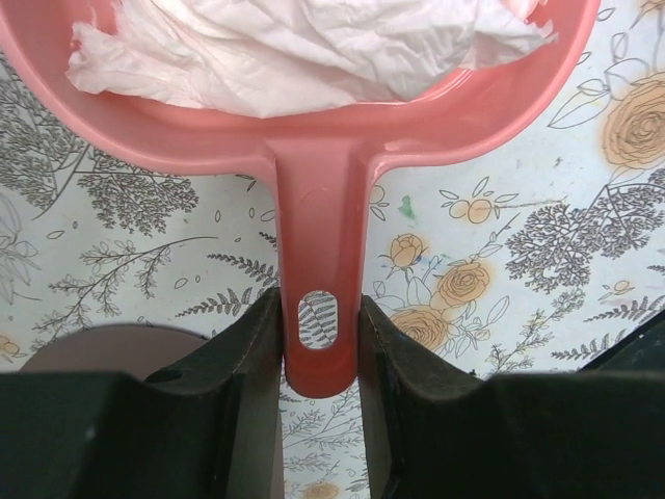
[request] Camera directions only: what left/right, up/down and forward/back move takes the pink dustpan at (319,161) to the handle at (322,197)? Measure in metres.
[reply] 0.001 metres right / 0.009 metres down / 0.003 metres forward
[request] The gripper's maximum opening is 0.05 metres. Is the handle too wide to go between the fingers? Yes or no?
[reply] no
